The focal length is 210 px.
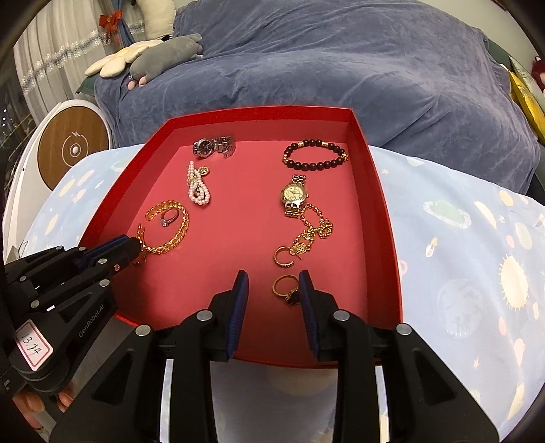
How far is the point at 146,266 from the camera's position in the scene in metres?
0.163

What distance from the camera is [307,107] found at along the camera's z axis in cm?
21.9

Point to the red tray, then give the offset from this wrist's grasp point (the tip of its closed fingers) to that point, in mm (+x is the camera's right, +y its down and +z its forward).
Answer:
[378, 190], offset (71, -57, 0)

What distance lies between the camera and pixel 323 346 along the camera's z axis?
66 millimetres

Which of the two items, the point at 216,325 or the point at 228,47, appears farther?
the point at 228,47

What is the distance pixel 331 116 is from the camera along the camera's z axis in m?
0.221

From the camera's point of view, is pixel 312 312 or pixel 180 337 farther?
pixel 312 312

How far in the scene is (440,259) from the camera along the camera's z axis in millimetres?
135

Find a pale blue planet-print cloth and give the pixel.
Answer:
(459,238)

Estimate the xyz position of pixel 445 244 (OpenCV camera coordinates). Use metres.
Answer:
(0.156, 0.021, 0.142)

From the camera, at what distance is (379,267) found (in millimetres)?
118

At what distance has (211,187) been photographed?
215 mm

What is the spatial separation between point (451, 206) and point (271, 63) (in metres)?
0.700

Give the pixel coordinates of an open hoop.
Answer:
[284, 256]

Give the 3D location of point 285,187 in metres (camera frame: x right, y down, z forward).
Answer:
(0.011, -0.030, 0.185)

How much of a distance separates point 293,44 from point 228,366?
1.084 meters

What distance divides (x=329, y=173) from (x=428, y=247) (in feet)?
0.405

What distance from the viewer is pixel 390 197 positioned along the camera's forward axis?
0.588 ft

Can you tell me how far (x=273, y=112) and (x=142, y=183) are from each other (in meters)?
0.178

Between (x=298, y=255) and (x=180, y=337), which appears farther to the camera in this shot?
(x=298, y=255)

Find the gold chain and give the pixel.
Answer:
(314, 230)
